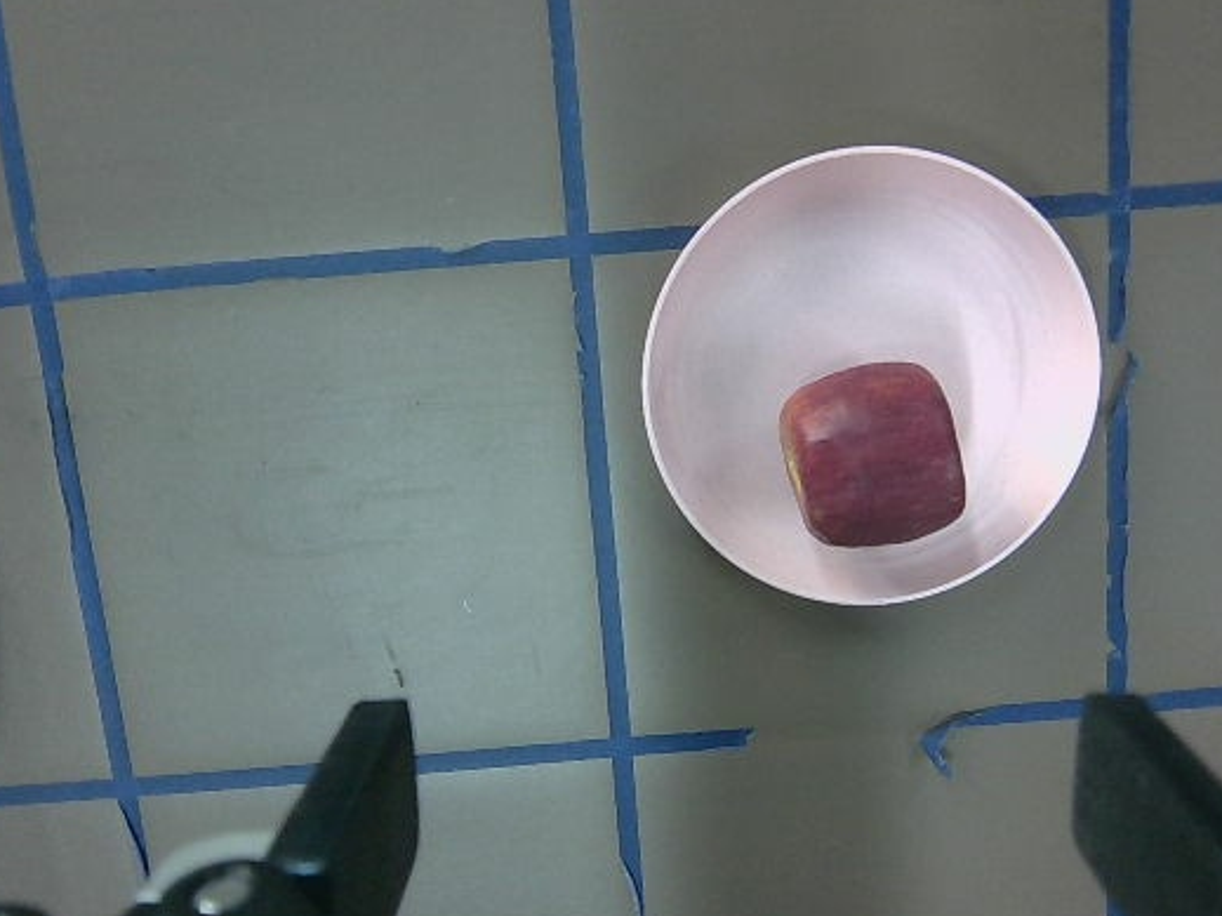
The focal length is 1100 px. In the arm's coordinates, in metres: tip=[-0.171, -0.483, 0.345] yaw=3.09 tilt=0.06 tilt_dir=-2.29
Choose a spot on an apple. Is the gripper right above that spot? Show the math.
Apple: pixel (867, 432)
Going straight down, the gripper lands at: (678, 430)
Offset right in the picture ~ 0.071 m
Offset up in the picture ~ 0.006 m
Picture right, in the arm's axes = (cos(yaw), sin(yaw)) = (cos(3.09), sin(3.09)) = (-0.999, 0.052)
Picture up, in the arm's axes = (-sin(yaw), cos(yaw)) = (-0.052, -0.999)
Move = offset right * picture right + offset up * picture up = 0.071 * (-0.999, 0.052) + 0.006 * (-0.052, -0.999) = (-0.071, -0.002) m
Goal = tip + move = (-0.171, -0.483) + (-0.071, -0.002) = (-0.242, -0.485) m
Length of the move = sqrt((-0.071)**2 + (-0.002)**2) = 0.071 m
Lined up (within 0.02 m)? 0.071 >= 0.02, so no
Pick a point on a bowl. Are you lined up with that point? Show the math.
Bowl: pixel (862, 255)
Going straight down, the gripper lands at: (678, 430)
Offset right in the picture ~ 0.081 m
Offset up in the picture ~ 0.074 m
Picture right, in the arm's axes = (cos(yaw), sin(yaw)) = (cos(3.09), sin(3.09)) = (-0.999, 0.052)
Picture up, in the arm's axes = (-sin(yaw), cos(yaw)) = (-0.052, -0.999)
Move = offset right * picture right + offset up * picture up = 0.081 * (-0.999, 0.052) + 0.074 * (-0.052, -0.999) = (-0.085, -0.070) m
Goal = tip + move = (-0.171, -0.483) + (-0.085, -0.070) = (-0.256, -0.553) m
Length of the move = sqrt((-0.085)**2 + (-0.070)**2) = 0.110 m
Lined up (within 0.02 m)? 0.110 >= 0.02, so no
